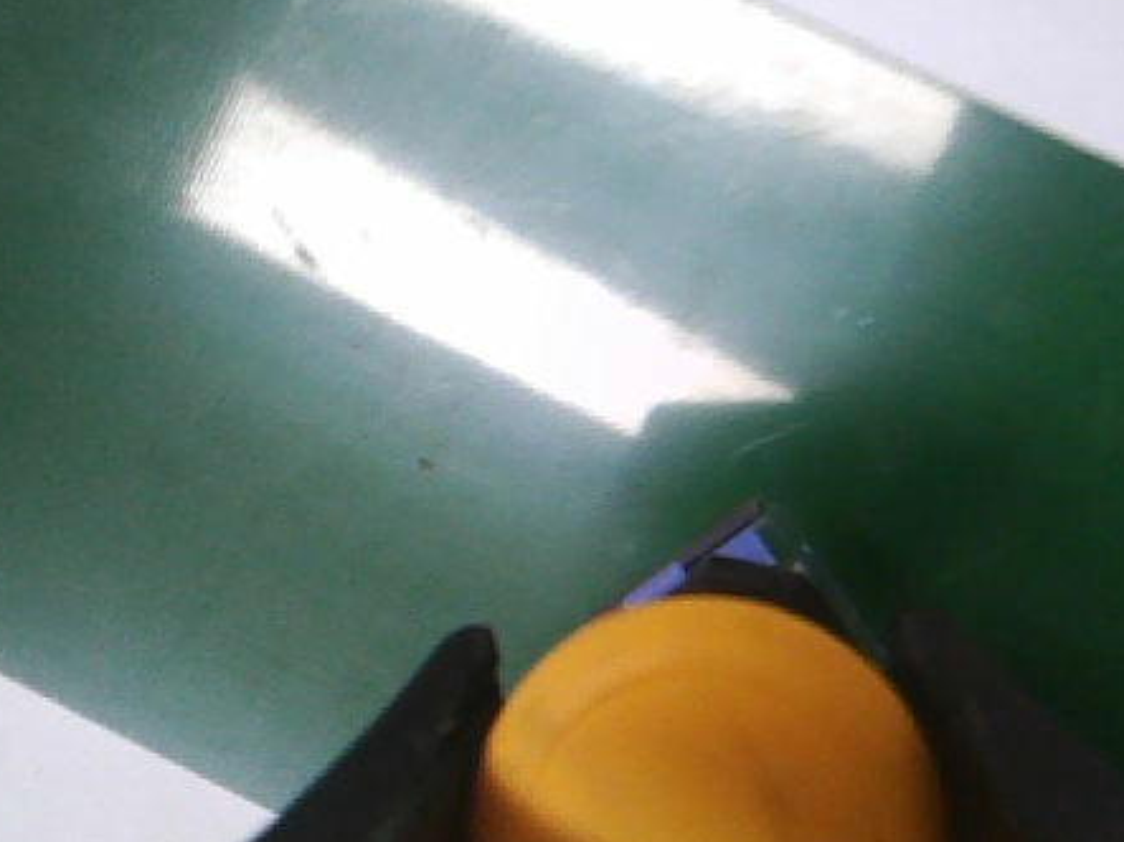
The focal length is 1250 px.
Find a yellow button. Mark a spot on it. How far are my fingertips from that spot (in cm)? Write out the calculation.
Where the fingertips would meet: pixel (716, 719), depth ~ 11.7 cm
Yellow button: pixel (711, 838), depth ~ 8.8 cm
Forward = object depth - fingertip depth = 8.8 - 11.7 = -2.9 cm
Right of the fingertips ~ -0.1 cm
Down from the fingertips ~ 0.0 cm
Distance = sqrt(forward**2 + right**2 + down**2) = sqrt((-2.9)**2 + (-0.1)**2 + 0.0**2) = 2.9 cm
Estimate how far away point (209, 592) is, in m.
0.203
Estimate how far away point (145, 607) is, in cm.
20.4
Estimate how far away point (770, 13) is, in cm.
20.0
